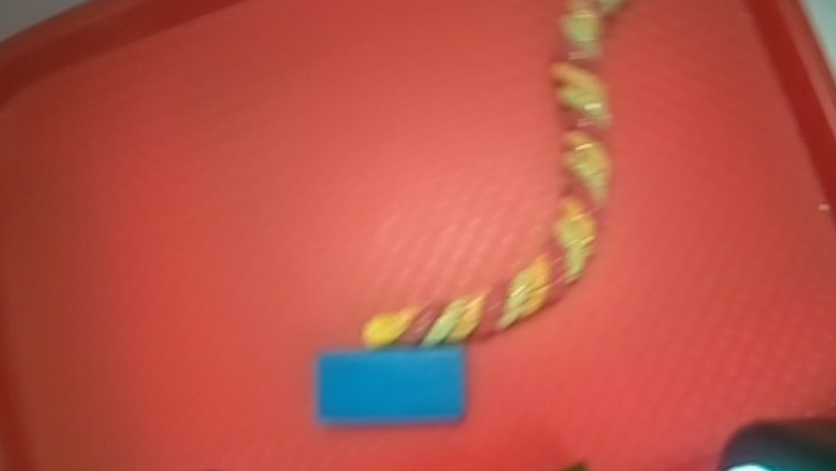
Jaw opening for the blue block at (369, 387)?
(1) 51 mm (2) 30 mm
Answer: 2
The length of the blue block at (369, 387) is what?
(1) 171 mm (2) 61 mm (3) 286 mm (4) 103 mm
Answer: 2
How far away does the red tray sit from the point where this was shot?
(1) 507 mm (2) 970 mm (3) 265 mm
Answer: 3
